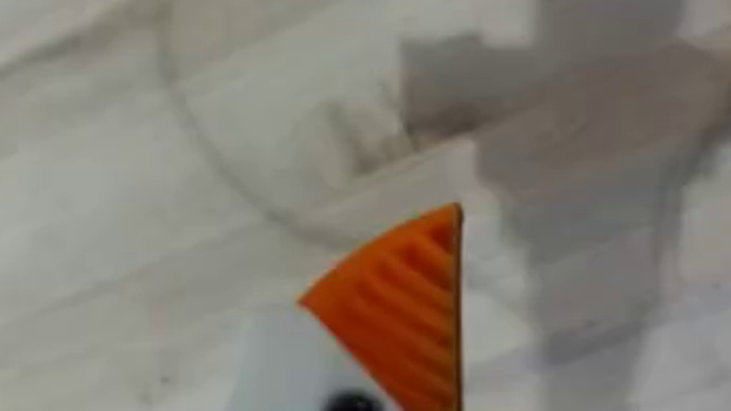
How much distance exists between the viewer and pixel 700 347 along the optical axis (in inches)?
16.81

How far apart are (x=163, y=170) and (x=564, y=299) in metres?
0.247

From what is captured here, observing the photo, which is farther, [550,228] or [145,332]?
[145,332]

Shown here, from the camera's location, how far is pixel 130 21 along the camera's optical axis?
450 millimetres

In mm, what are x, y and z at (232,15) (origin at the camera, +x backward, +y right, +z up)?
(-440, -72, 105)

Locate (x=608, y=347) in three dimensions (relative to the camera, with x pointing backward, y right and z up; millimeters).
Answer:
(-436, 145, -84)

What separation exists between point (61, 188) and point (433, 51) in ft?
0.770

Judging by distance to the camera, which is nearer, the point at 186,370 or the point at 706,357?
the point at 706,357

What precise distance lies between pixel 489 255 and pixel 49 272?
268 mm

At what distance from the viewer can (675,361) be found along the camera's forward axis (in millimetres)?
431

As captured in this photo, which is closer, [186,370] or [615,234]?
[615,234]

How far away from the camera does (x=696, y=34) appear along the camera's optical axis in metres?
0.400

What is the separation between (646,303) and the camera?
0.428 metres

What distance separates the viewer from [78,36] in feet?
1.498

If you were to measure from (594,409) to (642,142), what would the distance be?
16.3 centimetres

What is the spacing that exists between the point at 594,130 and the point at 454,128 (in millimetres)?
78

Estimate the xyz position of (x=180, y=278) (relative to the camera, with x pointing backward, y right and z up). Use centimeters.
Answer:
(-47.2, -11.0, -4.5)

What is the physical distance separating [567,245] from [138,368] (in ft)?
0.901

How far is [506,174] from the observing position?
429 mm

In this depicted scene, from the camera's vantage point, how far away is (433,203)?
43.8 centimetres

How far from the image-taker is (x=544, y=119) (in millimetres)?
421
